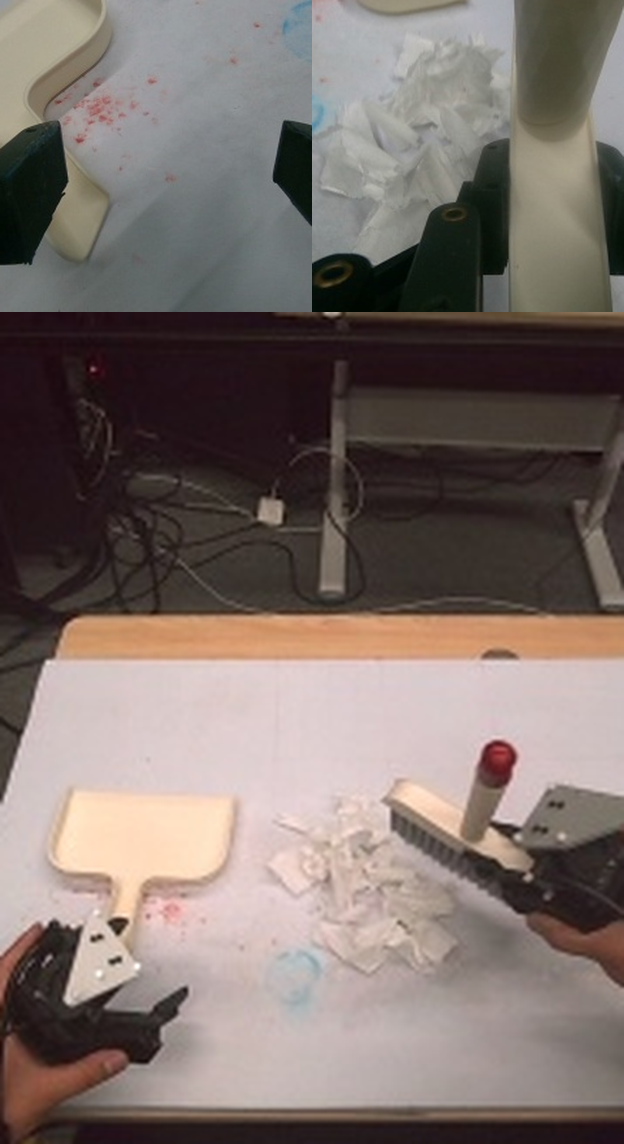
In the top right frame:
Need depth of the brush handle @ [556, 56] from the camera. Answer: 72 mm
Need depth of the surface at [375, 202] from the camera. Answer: 198 mm
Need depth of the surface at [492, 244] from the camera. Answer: 79 mm
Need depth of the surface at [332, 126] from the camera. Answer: 224 mm
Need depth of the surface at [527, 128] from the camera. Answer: 100 mm
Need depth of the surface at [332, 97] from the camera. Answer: 236 mm
